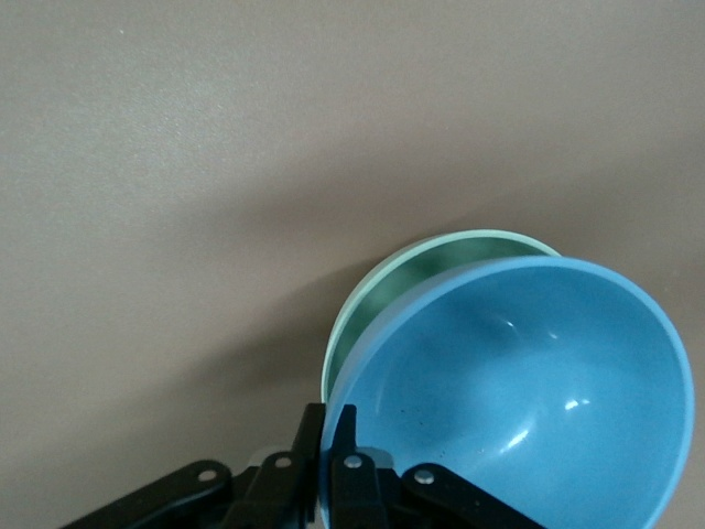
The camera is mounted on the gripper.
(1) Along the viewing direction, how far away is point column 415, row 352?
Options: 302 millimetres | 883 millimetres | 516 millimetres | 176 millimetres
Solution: 176 millimetres
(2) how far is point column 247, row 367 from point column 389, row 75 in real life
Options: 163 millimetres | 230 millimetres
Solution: 163 millimetres
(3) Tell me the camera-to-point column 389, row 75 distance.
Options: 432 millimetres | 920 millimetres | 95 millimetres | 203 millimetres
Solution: 203 millimetres
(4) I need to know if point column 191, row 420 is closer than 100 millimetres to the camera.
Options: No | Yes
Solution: No
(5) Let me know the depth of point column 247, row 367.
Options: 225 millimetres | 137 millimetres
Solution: 225 millimetres
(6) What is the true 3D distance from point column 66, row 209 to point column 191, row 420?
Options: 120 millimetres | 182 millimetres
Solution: 120 millimetres
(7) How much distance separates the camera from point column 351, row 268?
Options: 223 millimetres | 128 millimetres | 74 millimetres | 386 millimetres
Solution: 223 millimetres
